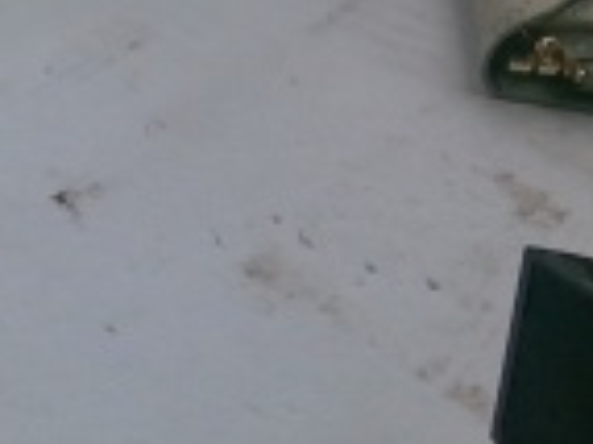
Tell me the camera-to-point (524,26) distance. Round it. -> 27cm.
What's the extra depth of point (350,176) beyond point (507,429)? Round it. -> 13cm.
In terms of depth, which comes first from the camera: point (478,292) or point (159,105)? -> Point (478,292).
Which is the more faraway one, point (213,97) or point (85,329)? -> Point (213,97).
